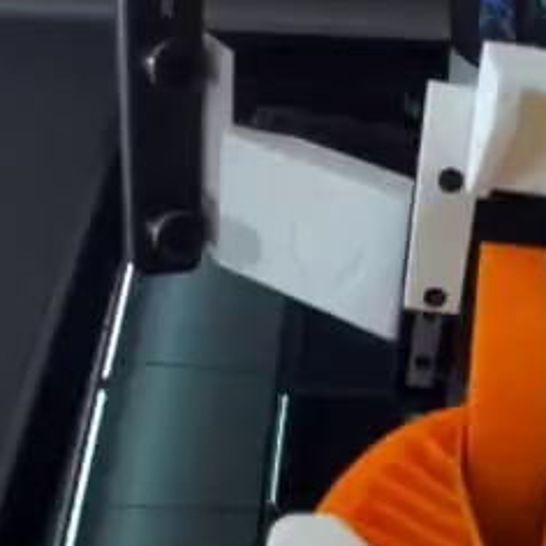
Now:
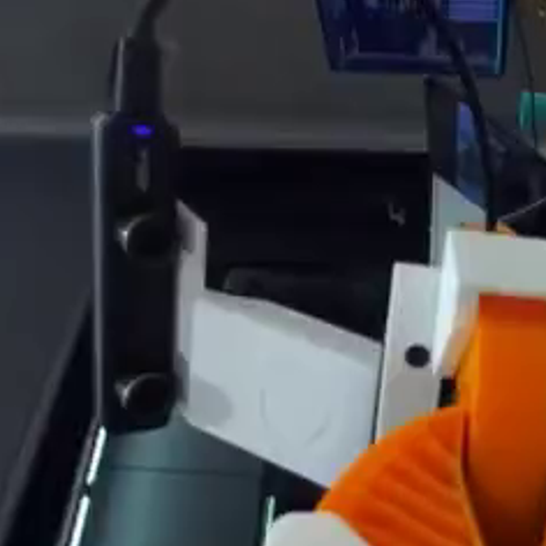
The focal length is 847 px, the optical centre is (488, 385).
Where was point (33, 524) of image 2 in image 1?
[53, 412]
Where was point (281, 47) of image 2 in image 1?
out of view
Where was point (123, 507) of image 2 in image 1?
[141, 403]
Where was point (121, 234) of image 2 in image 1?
[147, 63]
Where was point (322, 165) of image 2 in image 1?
[336, 53]
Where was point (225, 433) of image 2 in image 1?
[255, 273]
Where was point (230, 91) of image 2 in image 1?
out of view
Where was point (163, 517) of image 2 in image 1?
[179, 408]
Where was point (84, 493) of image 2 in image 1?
[100, 387]
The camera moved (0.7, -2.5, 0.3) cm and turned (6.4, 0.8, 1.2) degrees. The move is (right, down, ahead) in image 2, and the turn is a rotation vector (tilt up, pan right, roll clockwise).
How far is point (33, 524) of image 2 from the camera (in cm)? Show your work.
In image 1: (53, 412)
Lens distortion: small
With the camera's turn undone = (53, 412) rotated by (-6.4, -0.8, -1.2) degrees = (35, 517)
Disparity in y = 517 - 524 = -7 px, too small to triangulate
Depth ~ 312.0 cm
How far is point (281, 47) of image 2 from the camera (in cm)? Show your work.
In image 1: out of view, so can't triangulate
Depth ~ 391.6 cm
